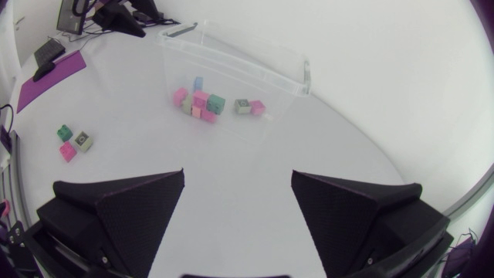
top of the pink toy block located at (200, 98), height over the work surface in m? ~0.077 m.
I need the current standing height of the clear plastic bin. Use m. ~0.178 m.
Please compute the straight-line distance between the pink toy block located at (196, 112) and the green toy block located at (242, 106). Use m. ~0.116 m.
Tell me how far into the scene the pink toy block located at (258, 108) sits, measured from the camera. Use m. ~0.302 m.
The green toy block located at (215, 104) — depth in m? ~0.332 m.
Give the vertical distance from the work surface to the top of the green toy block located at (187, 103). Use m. ~0.049 m.
